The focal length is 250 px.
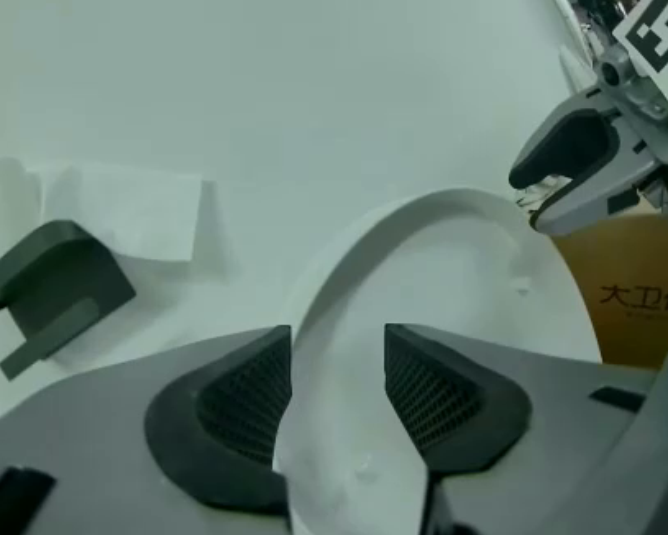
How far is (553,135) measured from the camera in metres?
0.149

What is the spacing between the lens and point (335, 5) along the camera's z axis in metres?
0.271

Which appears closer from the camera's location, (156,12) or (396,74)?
(156,12)

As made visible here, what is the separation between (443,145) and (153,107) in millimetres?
487

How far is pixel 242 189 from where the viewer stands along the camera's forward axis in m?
0.278

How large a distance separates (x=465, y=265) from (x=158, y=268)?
32.5cm

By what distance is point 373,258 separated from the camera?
187mm

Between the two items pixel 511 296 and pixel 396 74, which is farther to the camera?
pixel 396 74

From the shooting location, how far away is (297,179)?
1.006 feet

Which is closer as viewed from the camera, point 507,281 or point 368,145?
point 507,281

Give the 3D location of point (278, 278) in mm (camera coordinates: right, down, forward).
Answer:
(-71, 15, 318)

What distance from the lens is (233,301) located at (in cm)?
29.7

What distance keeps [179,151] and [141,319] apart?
0.650 ft

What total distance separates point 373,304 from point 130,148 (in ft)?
0.985

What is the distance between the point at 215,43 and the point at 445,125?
17.20 inches

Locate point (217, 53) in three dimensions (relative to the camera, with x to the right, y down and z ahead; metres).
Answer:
(-0.154, -0.264, 0.223)

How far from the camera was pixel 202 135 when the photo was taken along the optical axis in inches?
9.57

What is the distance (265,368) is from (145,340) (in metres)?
0.269

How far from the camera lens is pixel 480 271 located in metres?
0.236

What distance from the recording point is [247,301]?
0.305 metres

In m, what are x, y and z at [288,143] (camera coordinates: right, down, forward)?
(-0.061, -0.159, 0.291)
